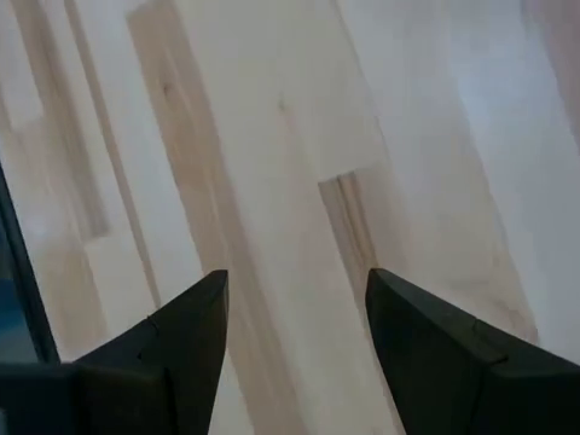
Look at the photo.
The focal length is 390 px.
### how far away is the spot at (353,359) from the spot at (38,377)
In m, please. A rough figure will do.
Measured in 3D, the distance from the spot at (38,377) to the spot at (353,359) is 0.23 m.

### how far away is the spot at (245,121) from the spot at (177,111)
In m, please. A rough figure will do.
Measured in 3D, the distance from the spot at (177,111) to the spot at (245,121) is 0.05 m.

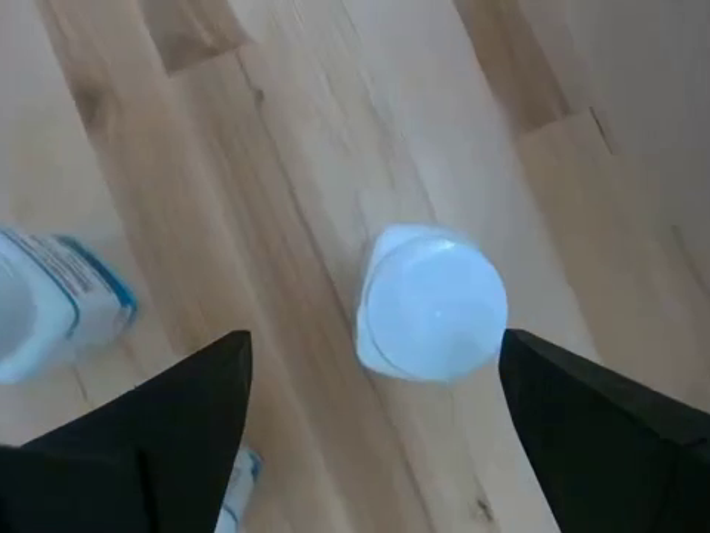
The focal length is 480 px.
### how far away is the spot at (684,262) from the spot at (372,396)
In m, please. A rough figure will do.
Measured in 3D, the distance from the spot at (372,396) to the spot at (684,262) is 0.15 m.

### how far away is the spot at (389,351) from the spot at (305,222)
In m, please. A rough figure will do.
Measured in 3D, the distance from the spot at (305,222) to the spot at (389,351) is 0.10 m.

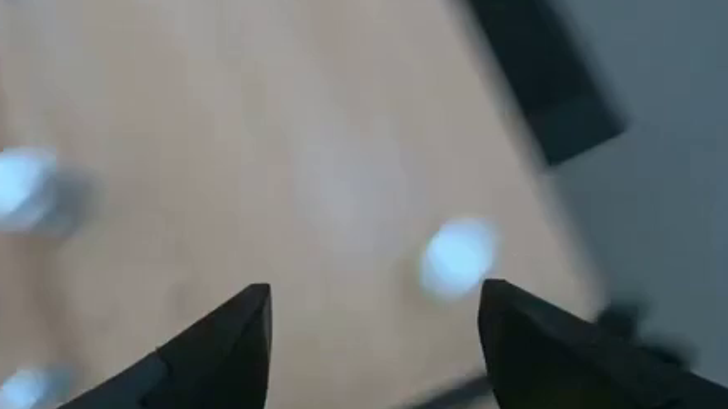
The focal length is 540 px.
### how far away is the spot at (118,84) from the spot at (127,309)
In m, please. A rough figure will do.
Measured in 3D, the distance from the spot at (127,309) to the spot at (118,84) is 0.19 m.

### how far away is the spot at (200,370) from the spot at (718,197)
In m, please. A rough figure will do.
Measured in 3D, the distance from the spot at (718,197) to the spot at (200,370) is 1.42 m.

